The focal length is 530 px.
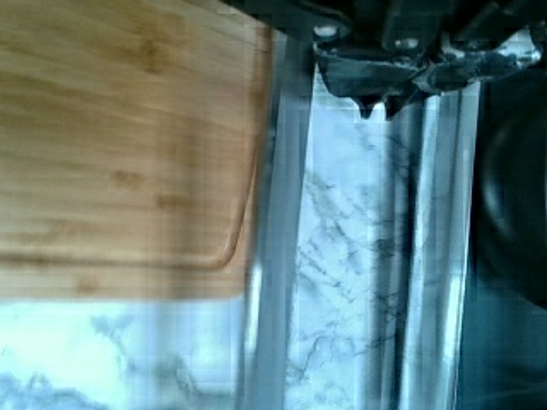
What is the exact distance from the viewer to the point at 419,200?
0.327 meters

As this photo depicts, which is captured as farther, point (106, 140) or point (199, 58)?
point (199, 58)

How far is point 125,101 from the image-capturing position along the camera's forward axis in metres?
0.220

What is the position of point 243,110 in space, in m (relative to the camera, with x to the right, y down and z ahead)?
(-0.014, -0.046, 0.255)

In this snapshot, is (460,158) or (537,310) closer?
(460,158)

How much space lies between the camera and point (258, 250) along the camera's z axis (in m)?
0.267

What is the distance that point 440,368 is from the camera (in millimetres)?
306

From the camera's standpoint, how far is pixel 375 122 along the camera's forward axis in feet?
1.118

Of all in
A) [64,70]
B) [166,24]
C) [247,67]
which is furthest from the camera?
[247,67]

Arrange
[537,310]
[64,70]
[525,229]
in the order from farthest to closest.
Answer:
1. [537,310]
2. [525,229]
3. [64,70]

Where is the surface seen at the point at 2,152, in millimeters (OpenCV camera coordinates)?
(-98, -19, 193)

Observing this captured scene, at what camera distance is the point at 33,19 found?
0.198 metres

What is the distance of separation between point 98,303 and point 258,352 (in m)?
0.094

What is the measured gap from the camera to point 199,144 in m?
0.241

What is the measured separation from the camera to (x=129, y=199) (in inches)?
8.74

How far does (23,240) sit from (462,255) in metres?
0.234

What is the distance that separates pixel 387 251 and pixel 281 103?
0.134 m

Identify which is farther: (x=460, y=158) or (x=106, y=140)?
(x=460, y=158)

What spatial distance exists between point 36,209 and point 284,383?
6.55 inches

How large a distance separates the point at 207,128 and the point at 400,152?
0.160 metres

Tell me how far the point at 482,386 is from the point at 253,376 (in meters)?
0.170

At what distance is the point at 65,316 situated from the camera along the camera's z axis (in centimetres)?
22.8

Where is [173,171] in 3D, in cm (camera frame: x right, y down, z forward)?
(-4.4, -1.5, 23.4)
